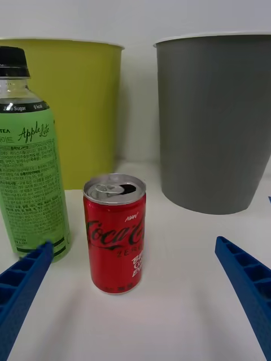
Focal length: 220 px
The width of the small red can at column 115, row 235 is 4.9 centimeters.
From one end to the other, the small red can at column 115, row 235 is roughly 11.3 centimeters.
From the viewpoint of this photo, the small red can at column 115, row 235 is 17.5 centimeters away.
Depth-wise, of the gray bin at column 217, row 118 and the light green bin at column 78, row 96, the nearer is the gray bin.
